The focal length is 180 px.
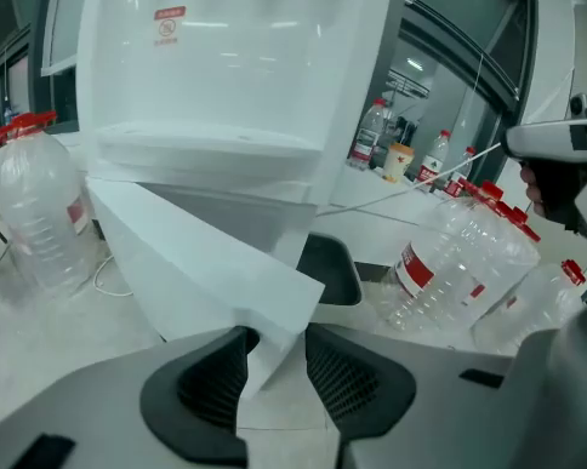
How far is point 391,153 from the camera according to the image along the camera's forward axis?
51.4cm

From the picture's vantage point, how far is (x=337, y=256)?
539 mm

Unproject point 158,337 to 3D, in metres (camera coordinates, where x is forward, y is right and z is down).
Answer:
(0.347, -0.334, 0.263)

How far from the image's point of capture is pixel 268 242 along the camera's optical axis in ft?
0.944

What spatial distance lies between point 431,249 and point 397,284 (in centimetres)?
15.6

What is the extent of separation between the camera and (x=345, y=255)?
1.682 feet

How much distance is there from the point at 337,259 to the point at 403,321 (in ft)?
1.048

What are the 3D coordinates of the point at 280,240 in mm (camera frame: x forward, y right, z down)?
(283, -20, 9)

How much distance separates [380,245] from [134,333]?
31.13 inches

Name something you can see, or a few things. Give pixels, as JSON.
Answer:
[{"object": "cabinet door", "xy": [207, 267]}, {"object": "water dispenser", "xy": [234, 91]}, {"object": "small red-and-white sticker", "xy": [169, 23]}]

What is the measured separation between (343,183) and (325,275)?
10.83 inches

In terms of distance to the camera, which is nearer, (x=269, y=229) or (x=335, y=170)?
(x=335, y=170)

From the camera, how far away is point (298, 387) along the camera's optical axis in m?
0.363

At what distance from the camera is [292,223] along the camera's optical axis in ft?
0.867

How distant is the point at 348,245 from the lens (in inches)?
23.64

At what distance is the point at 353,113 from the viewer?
6.04 inches

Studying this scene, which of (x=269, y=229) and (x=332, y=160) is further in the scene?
(x=269, y=229)
